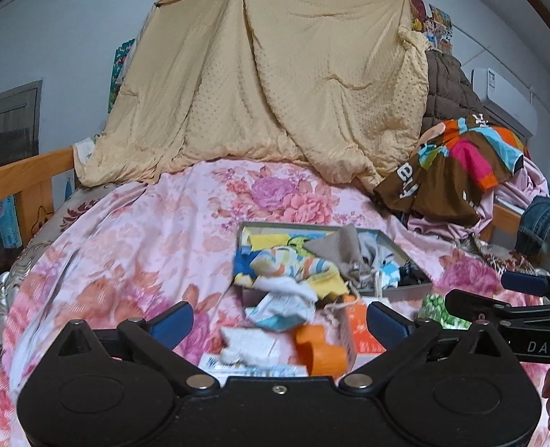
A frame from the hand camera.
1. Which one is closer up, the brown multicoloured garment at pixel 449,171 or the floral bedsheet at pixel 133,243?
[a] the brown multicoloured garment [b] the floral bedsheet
[b] the floral bedsheet
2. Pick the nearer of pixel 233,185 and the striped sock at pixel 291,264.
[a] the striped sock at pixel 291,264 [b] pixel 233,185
[a] the striped sock at pixel 291,264
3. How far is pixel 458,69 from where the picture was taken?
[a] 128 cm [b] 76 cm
[b] 76 cm
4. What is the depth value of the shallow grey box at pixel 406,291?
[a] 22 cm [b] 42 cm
[b] 42 cm
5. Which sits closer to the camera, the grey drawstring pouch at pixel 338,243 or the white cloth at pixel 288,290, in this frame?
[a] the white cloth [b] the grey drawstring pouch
[a] the white cloth
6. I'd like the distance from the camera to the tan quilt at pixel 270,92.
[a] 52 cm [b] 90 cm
[b] 90 cm
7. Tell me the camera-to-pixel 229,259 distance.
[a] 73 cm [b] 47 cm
[b] 47 cm
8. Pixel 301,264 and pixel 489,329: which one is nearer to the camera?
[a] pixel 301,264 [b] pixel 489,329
[b] pixel 489,329
